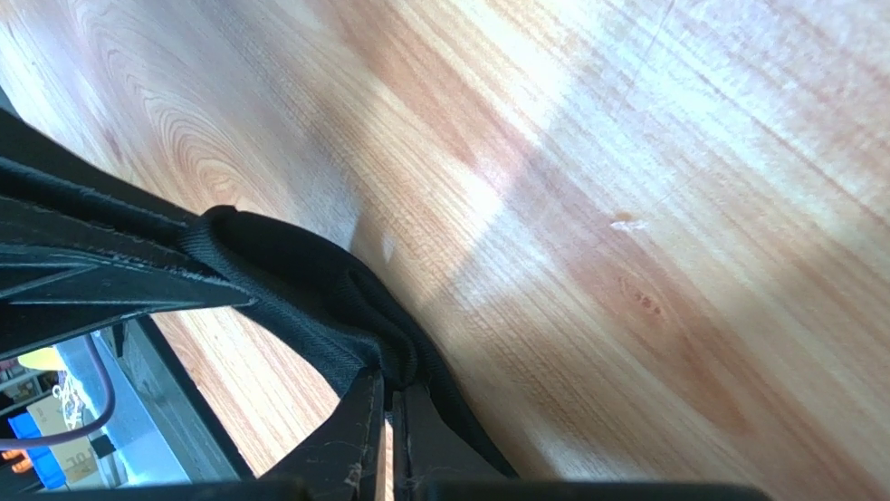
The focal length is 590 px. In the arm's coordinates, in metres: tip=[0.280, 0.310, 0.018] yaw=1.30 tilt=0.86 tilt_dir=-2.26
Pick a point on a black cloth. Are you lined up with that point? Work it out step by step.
Black cloth: at (324, 305)
Where the gripper would land if it went straight down: (412, 374)
Error right in the picture ≈ -0.019 m
Error up in the picture ≈ 0.017 m
Picture right, in the arm's axes = (cos(yaw), sin(yaw)) = (cos(1.30), sin(1.30)) = (0.267, 0.964)
Picture up, in the arm's axes = (-sin(yaw), cos(yaw)) = (-0.964, 0.267)
Move = error right × picture right + error up × picture up = -0.019 × (0.267, 0.964) + 0.017 × (-0.964, 0.267) = (-0.021, -0.014) m
Target = tip + move = (0.280, 0.310) + (-0.021, -0.014) = (0.259, 0.296) m
Length of the move = √((-0.021)² + (-0.014)²) = 0.025 m
Lined up (within 0.02 m)? 0.025 ≥ 0.02, so no
